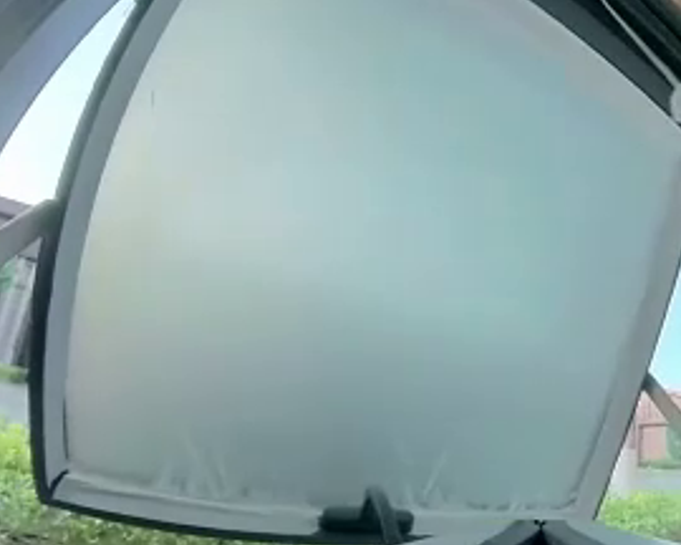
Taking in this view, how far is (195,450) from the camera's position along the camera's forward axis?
1.452 feet

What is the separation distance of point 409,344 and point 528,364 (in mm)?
178

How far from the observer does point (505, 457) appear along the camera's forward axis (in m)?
0.476

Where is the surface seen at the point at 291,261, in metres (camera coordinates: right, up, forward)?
(-0.053, 0.012, 0.453)

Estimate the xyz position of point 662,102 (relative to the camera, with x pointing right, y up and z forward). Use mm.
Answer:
(488, 320, 466)

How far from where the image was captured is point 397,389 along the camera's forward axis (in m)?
0.466

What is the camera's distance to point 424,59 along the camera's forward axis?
0.454 m

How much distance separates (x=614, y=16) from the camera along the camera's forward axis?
0.398 metres

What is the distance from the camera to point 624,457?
451 millimetres

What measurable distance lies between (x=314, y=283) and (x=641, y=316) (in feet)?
1.663

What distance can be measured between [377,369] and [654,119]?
603 mm

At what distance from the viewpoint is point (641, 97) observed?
0.476 meters

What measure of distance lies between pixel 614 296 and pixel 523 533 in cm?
55.1

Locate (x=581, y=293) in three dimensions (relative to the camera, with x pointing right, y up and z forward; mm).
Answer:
(343, -23, 482)

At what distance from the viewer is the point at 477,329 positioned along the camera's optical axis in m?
0.474

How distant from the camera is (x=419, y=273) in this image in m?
0.466

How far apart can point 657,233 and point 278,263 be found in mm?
579

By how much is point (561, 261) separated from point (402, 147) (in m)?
0.268
